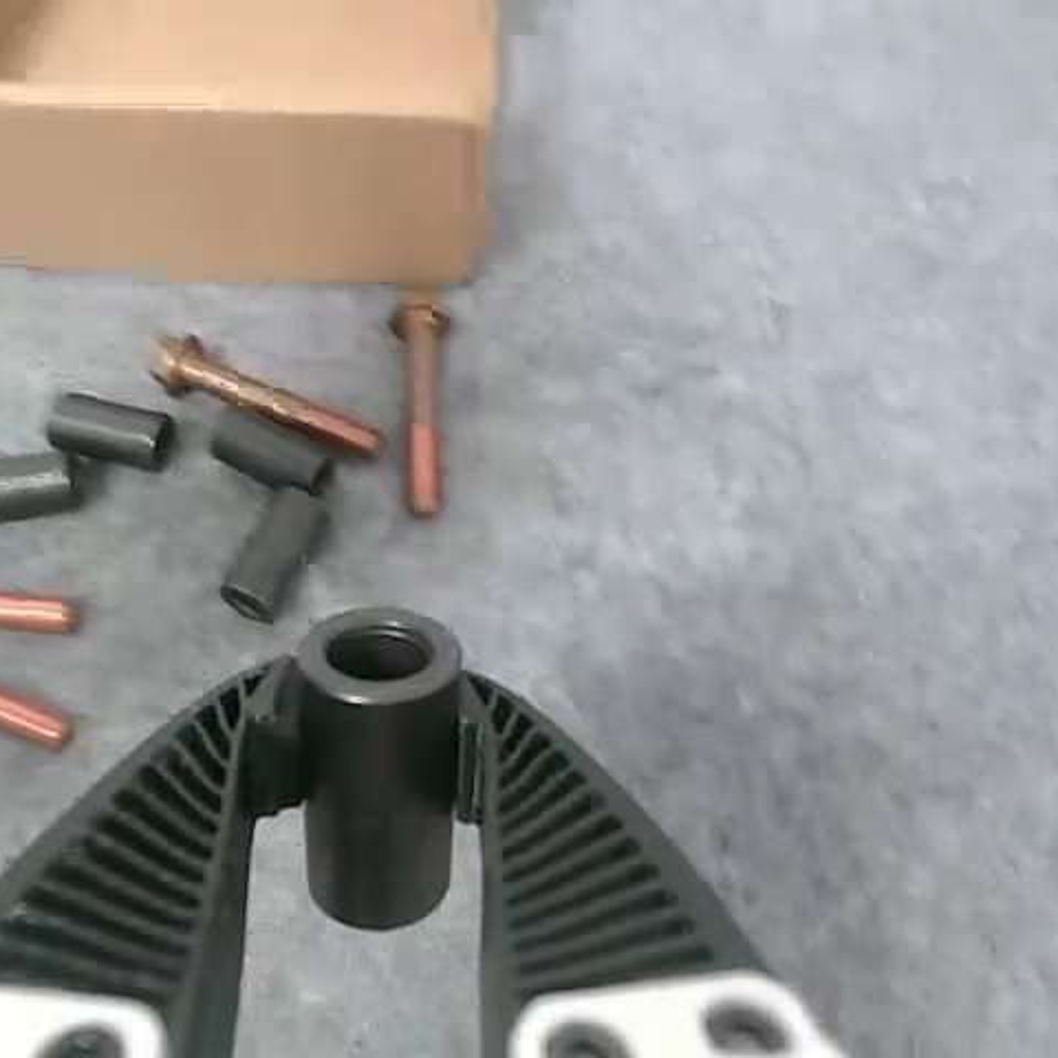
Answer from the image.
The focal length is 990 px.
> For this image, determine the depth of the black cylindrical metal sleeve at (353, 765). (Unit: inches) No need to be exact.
5 inches
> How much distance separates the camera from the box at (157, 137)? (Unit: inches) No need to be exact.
11 inches
